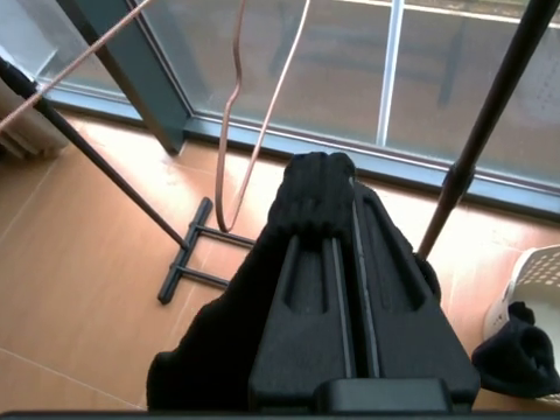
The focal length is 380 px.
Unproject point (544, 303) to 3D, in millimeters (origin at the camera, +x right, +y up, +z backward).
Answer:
(805, -287, -1081)

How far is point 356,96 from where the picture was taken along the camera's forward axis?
3.790ft

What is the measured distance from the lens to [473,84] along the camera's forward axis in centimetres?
94.6

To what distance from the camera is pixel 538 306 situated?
42.75 inches

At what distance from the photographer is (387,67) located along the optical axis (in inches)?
39.40

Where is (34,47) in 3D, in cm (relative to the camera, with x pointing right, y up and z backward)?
(-97.5, 64.9, -157.7)

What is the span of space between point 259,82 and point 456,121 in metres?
0.64

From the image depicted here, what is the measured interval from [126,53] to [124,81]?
0.292ft

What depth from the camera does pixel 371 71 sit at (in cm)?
104.2

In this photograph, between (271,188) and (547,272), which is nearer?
(547,272)

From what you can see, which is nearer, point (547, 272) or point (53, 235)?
point (547, 272)

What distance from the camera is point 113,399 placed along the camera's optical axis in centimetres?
121.1

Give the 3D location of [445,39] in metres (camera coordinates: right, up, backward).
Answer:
(0.390, 0.404, -0.860)

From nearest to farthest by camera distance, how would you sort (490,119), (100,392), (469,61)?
(490,119) < (469,61) < (100,392)

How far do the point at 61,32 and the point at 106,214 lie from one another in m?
0.67

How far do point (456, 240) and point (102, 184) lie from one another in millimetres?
1363

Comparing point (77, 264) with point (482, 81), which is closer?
point (482, 81)

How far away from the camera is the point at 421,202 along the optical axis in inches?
50.93

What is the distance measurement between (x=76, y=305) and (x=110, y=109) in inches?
32.49

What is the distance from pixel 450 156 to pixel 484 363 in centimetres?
69.1

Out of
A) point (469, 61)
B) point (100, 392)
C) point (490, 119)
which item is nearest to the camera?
point (490, 119)

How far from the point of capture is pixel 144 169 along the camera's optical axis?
1.57 meters

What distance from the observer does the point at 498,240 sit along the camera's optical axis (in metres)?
1.20
